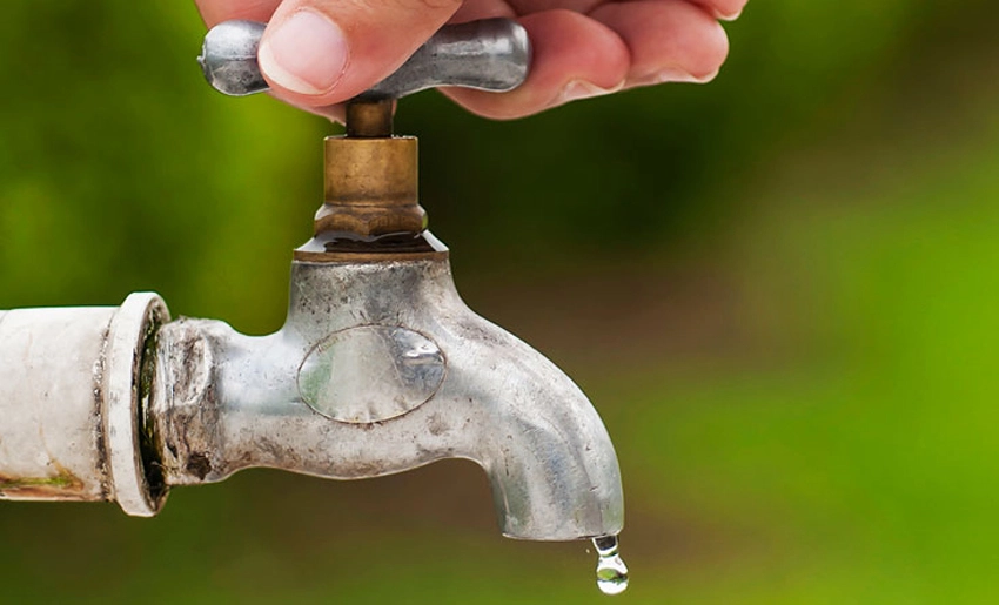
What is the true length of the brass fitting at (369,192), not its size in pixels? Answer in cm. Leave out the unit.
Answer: 2.4
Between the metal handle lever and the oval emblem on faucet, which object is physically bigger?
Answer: metal handle lever
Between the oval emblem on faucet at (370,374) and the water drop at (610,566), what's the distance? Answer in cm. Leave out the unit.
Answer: 4.9
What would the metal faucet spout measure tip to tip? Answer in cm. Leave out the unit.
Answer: 7.2
